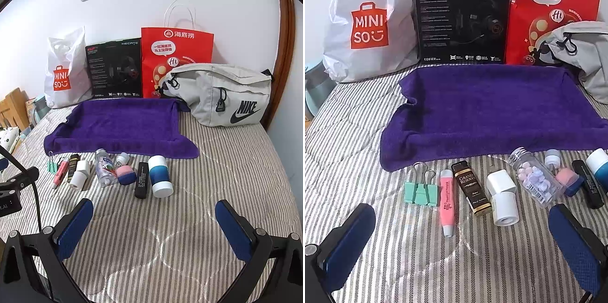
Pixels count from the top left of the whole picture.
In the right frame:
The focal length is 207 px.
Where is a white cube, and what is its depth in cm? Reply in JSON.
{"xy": [499, 182], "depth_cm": 23.4}
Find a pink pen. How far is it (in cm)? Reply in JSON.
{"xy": [447, 202], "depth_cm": 23.4}
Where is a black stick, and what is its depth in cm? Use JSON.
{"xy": [588, 185], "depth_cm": 24.2}
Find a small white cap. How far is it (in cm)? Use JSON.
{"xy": [552, 156], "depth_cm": 26.5}
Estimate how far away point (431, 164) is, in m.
0.285
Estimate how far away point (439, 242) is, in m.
0.209
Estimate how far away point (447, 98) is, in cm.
37.9
